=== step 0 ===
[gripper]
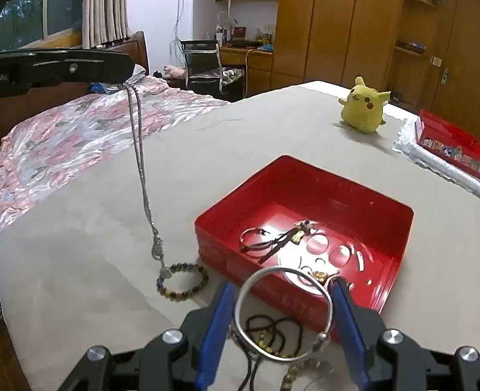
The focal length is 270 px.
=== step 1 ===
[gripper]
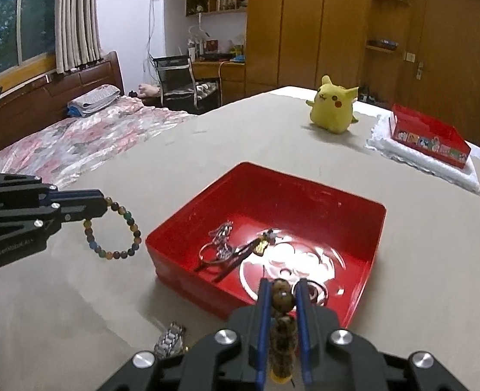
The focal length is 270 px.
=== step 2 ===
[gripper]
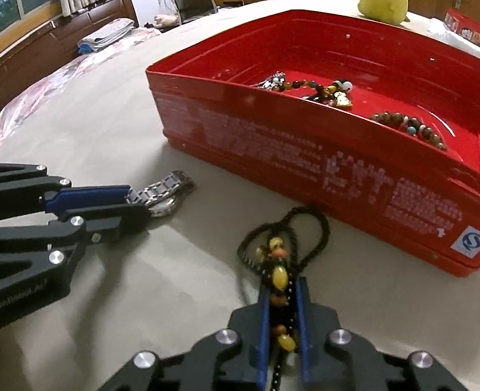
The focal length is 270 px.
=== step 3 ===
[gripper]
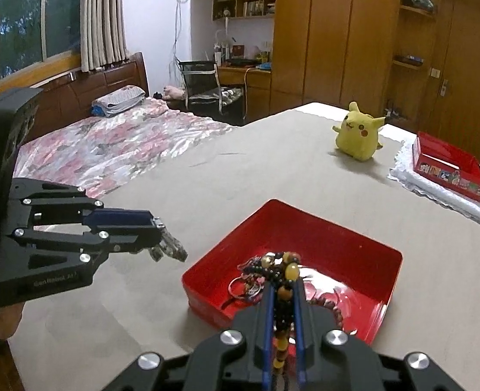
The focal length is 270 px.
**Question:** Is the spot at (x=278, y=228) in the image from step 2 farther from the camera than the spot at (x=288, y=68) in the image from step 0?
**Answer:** no

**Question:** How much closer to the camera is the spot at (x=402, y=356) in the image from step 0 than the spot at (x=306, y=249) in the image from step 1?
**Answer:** 319 mm

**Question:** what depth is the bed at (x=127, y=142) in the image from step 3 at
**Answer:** around 1780 mm

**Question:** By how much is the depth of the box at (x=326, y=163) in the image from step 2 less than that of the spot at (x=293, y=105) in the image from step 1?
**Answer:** 848 mm

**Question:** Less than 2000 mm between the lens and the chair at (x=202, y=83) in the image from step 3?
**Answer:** no

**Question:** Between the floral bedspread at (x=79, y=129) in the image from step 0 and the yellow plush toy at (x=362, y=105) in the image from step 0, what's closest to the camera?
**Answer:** the yellow plush toy

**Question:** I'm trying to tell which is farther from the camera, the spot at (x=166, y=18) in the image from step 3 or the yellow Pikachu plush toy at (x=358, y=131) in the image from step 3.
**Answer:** the spot at (x=166, y=18) in the image from step 3

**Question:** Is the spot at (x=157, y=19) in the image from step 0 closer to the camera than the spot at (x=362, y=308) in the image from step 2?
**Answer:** no

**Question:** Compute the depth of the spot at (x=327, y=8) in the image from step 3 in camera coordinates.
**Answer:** around 1757 mm

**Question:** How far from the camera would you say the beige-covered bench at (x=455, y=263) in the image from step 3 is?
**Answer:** around 392 mm

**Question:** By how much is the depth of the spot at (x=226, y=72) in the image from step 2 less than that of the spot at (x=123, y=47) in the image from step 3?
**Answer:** 1988 mm

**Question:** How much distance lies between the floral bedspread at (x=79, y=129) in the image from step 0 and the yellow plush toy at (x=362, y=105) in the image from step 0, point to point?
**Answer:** around 1838 mm

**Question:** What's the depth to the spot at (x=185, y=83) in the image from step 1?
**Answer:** around 2517 mm

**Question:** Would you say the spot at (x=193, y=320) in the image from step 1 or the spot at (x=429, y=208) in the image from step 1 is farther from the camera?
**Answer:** the spot at (x=429, y=208) in the image from step 1

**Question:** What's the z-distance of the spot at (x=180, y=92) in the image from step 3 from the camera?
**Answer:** around 2737 mm

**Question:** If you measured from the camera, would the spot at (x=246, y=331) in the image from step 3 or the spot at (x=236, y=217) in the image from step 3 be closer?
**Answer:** the spot at (x=246, y=331) in the image from step 3

